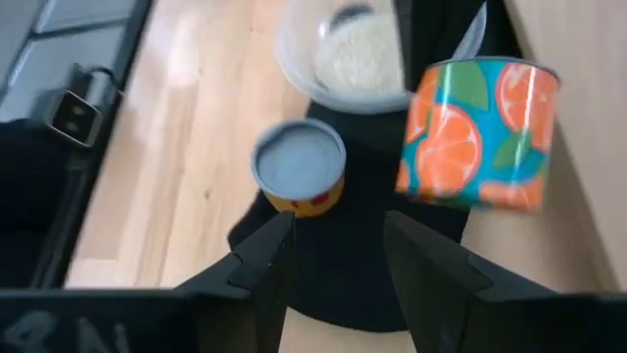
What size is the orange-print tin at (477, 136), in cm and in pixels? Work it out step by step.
True span ≈ 6.2 cm
Edge pixels: (467, 205), (489, 57)
Span in pixels = √((489 − 467)² + (205 − 57)²) = 150 px
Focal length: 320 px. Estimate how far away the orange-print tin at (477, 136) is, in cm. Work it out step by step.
Depth = focal length × true span ÷ span in pixels = 320 × 6.2 ÷ 150 = 13.2 cm
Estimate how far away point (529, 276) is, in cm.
20.6
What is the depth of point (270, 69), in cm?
32.7
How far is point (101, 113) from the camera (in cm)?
33.2
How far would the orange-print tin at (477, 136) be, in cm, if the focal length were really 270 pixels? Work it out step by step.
Depth = focal length × true span ÷ span in pixels = 270 × 6.2 ÷ 150 = 11.2 cm
